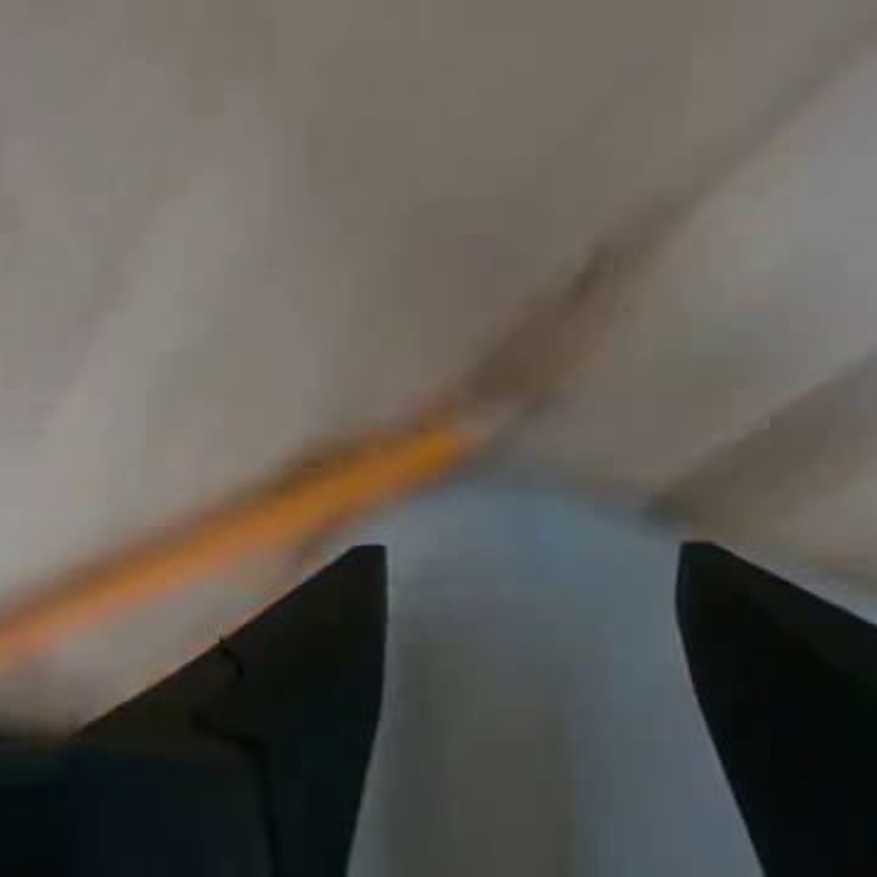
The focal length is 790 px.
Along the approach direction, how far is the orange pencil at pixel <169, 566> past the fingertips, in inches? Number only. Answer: 1.4
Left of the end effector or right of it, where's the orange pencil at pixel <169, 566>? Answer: left
